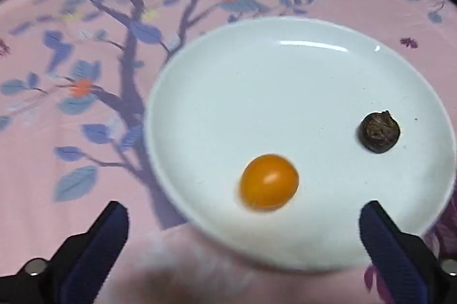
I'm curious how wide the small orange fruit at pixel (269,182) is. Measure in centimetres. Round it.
about 4 cm

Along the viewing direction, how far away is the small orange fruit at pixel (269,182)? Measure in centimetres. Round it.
about 18 cm

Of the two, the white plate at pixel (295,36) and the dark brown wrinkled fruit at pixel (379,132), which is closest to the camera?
the dark brown wrinkled fruit

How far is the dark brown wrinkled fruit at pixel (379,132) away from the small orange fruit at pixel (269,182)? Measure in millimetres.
about 107 mm

